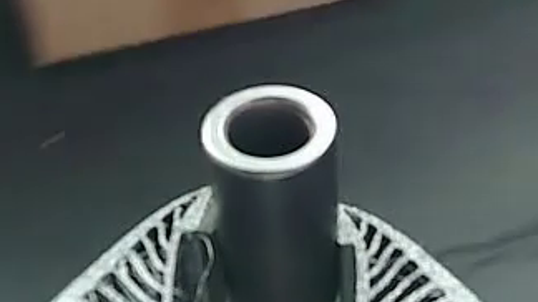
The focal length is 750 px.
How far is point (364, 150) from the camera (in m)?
0.313
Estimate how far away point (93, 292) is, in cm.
10.2
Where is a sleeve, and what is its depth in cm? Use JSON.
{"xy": [271, 188], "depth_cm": 10.5}
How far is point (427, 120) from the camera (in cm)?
32.7
